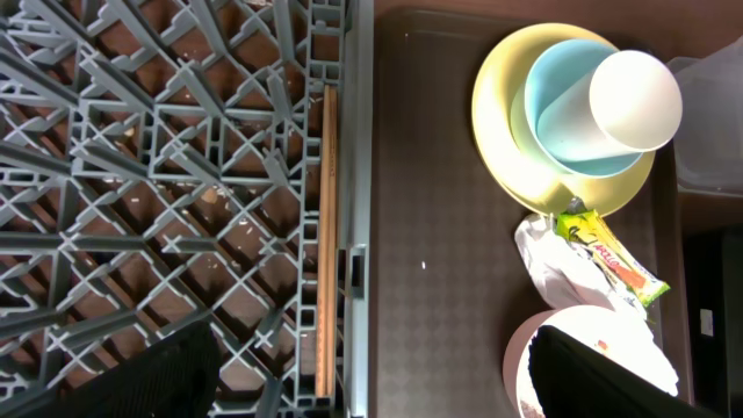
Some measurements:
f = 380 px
What vertical offset, in the gripper frame, lies between the white cup at pixel column 612, row 117 and the gripper's approach axis?
up: 13 mm
How far apart sideways are the gripper tips and the white cup at pixel column 612, row 117, and in what direction?
right: 171 mm
How far is it, along the gripper's heading, from the fingertips to the white cup at pixel column 612, row 117?
around 199 mm
teleop check: sideways distance from claw to the light blue bowl at pixel column 574, row 57?
right: 169 mm
The light blue bowl at pixel column 574, row 57 relative to the end effector axis, up/down, as seen from the wrist camera?
up: 48 mm
